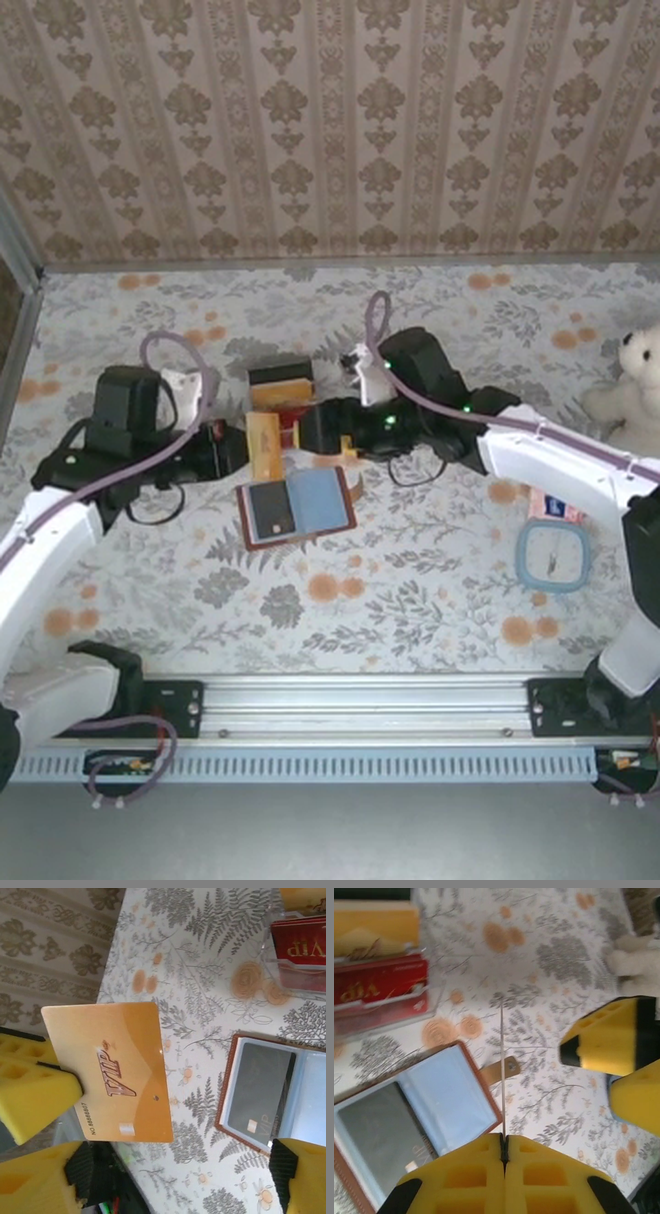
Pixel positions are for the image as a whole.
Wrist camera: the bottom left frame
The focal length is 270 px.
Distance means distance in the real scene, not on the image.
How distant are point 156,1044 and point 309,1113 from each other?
0.496 feet

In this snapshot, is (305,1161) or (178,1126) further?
(178,1126)

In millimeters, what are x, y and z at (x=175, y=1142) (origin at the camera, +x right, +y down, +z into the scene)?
(16, 117, 338)

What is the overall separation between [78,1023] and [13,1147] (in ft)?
0.23

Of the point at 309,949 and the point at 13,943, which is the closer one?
the point at 309,949

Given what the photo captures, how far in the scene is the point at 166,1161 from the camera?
35.0cm

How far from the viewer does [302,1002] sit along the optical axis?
223 mm

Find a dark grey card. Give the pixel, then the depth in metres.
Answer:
(258, 1092), 0.239 metres

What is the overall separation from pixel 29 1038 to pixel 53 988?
46.7 centimetres

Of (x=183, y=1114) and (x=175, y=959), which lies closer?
(x=183, y=1114)

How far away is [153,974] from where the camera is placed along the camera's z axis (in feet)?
1.34

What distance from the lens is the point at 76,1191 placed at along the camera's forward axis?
3.29 inches

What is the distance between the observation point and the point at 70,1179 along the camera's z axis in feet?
0.26

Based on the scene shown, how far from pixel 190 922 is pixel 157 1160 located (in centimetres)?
32.6

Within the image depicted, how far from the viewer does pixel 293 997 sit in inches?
9.03

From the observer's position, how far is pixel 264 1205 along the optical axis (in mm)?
236

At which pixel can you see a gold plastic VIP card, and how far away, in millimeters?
(108, 1071), 134 millimeters

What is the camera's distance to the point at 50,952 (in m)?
0.55

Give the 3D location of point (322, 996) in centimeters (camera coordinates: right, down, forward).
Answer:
(13.1, -4.5, 20.9)
